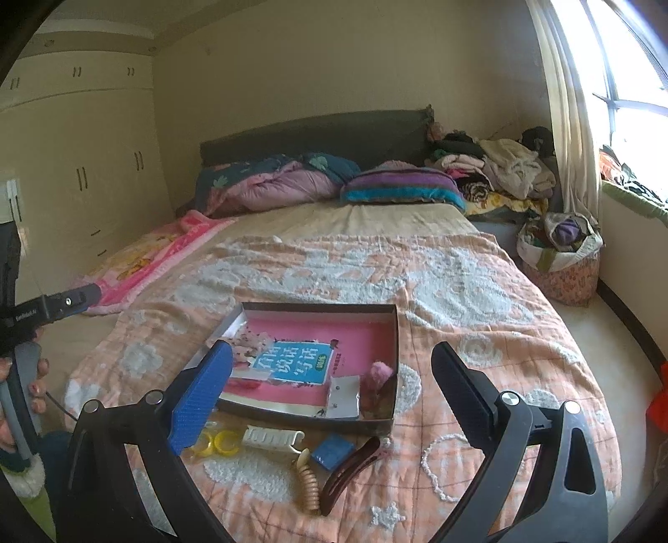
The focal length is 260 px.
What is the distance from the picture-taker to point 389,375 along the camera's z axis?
29.2cm

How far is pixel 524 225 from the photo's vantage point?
1268 mm

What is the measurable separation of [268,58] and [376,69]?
3.422ft

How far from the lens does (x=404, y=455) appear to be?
225 mm

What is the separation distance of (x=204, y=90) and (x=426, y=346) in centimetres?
295.4

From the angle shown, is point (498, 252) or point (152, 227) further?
point (152, 227)

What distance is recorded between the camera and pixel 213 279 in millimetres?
660

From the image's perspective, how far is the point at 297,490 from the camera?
202 mm

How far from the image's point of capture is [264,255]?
2.505 feet

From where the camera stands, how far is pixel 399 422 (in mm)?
265

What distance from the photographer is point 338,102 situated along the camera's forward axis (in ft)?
6.217

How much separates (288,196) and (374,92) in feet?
4.447

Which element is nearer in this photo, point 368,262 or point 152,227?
point 368,262

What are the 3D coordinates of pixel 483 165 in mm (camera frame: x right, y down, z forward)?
(989, -715, 1364)

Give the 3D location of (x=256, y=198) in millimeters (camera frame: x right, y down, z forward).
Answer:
(-427, -427, 1366)

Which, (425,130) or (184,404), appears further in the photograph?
(425,130)

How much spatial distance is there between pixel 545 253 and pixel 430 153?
1.115 m

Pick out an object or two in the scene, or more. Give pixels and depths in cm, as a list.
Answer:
- blue booklet [299,364]: 36.9 cm
- white comb clip [272,437]: 23.9 cm
- small blue square [334,449]: 22.9 cm
- brown hair clip [351,470]: 20.6 cm
- pink pompom [382,372]: 29.5 cm
- silver packet [345,397]: 29.6 cm
